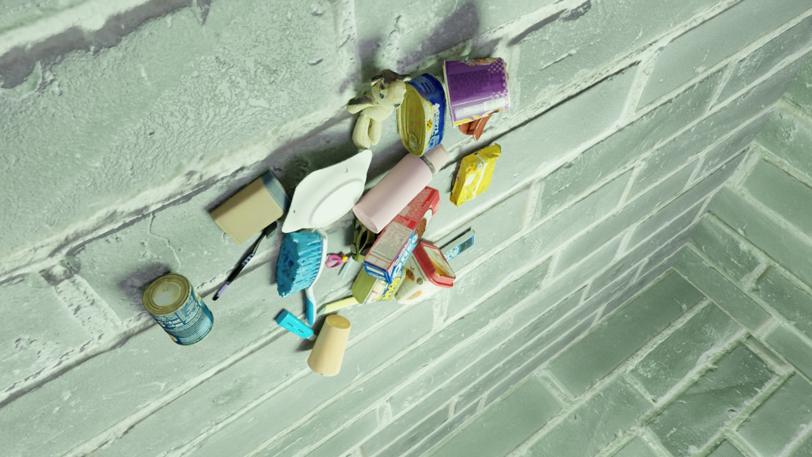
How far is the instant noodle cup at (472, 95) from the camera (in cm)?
94.7
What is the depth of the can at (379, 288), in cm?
127.8
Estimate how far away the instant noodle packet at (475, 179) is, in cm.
123.1
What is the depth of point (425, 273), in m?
1.271
